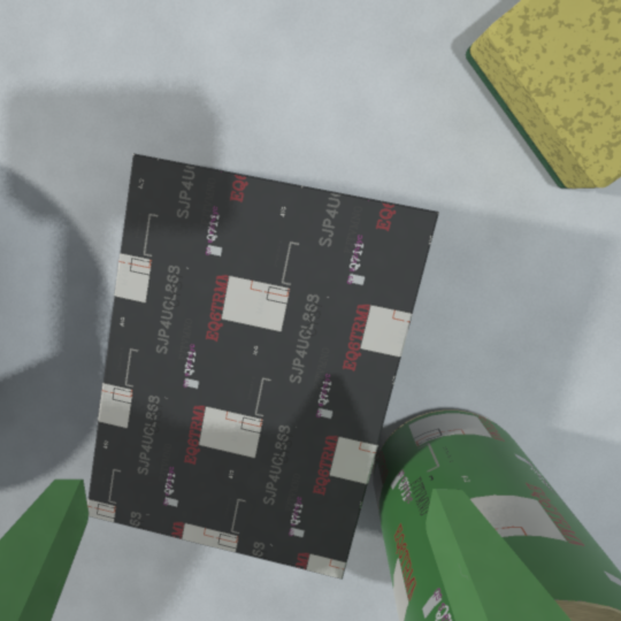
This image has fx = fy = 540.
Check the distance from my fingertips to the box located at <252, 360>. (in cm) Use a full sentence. The distance from the fingertips to the box located at <252, 360> is 8.6 centimetres.
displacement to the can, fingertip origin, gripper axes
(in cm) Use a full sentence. The three-part move needed to put the fingertips on the can is 7.5 centimetres to the right, 3.7 centimetres down and 3.7 centimetres forward.
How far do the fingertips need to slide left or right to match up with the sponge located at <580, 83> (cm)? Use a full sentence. The left/right gap between the gripper fingers and the sponge located at <580, 83> measures 10.4 centimetres to the right.
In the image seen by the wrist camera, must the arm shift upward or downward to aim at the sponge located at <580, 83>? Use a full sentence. To aim directly at the sponge located at <580, 83>, the end effector must shift, in its own camera frame, up.
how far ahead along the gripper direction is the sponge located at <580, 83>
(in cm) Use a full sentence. The fingertips would draw level with the sponge located at <580, 83> after a forward move of 10.8 centimetres.
